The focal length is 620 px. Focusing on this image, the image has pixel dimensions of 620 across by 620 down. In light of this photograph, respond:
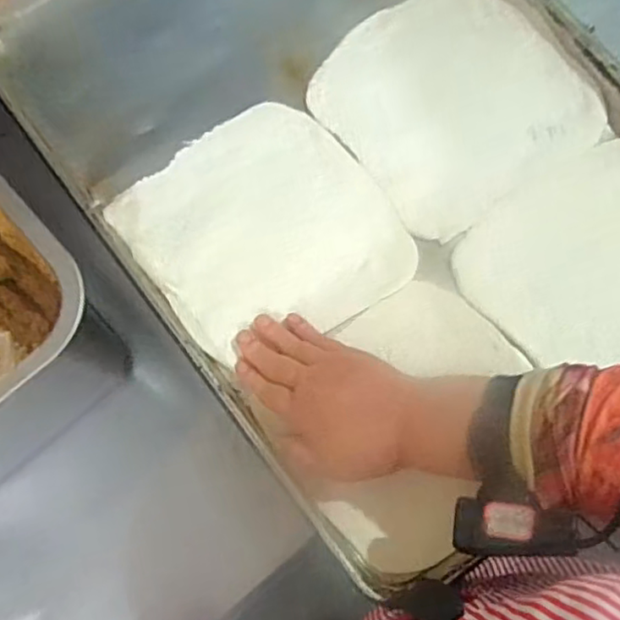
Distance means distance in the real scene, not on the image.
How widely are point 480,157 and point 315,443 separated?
0.273 meters

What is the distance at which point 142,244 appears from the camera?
51.5 centimetres

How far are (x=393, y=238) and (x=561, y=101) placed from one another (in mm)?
180

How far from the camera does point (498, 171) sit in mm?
516

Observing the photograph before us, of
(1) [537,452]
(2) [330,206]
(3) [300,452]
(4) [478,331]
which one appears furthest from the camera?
(2) [330,206]

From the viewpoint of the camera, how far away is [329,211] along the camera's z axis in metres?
0.518

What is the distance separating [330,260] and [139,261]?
149 millimetres

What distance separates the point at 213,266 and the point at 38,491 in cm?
24.8

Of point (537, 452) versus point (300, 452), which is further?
point (300, 452)

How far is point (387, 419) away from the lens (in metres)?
0.385

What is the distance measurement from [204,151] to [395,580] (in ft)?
1.225

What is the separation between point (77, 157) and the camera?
546 millimetres

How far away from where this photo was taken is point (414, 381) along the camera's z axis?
15.65 inches

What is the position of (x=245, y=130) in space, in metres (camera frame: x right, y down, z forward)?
(-0.049, -0.141, 0.550)

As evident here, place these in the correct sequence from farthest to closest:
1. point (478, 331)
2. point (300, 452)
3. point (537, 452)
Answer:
point (478, 331) > point (300, 452) > point (537, 452)

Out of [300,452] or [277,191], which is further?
[277,191]

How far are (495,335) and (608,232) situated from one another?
132 mm

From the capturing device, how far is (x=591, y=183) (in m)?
0.513

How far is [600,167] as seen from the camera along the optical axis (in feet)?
1.690

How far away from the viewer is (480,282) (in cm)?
48.9

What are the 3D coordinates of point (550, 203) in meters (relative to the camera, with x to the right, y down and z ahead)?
(0.196, -0.081, 0.511)

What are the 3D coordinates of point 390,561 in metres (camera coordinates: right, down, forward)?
(0.060, 0.183, 0.421)
